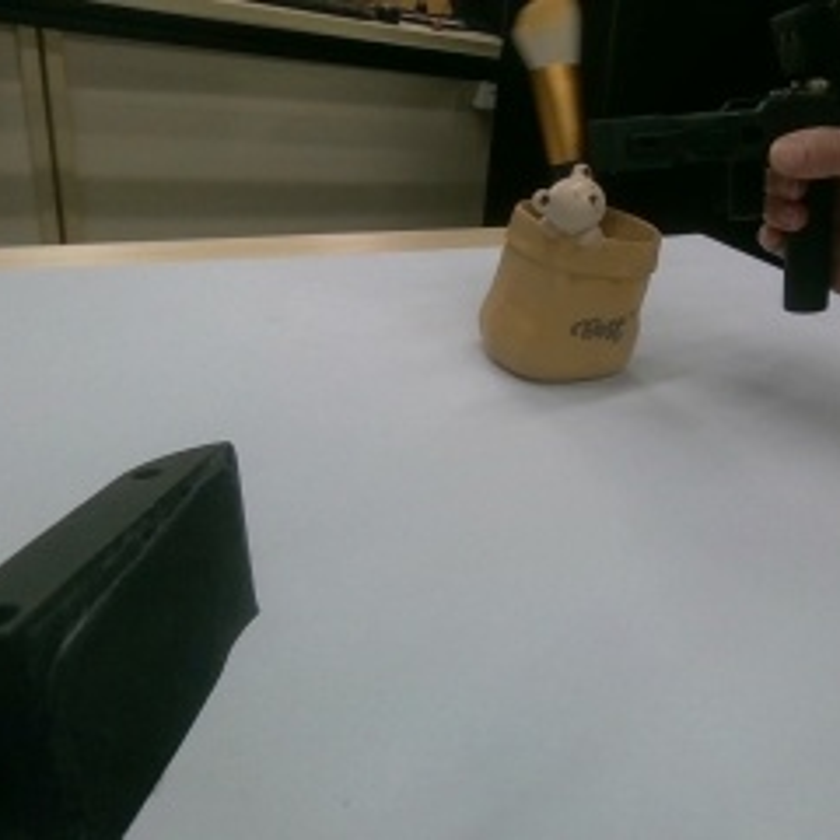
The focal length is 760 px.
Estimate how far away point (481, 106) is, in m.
1.811
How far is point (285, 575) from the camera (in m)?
0.230
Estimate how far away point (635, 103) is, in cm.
138.8
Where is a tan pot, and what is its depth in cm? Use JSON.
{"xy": [561, 306], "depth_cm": 36.2}
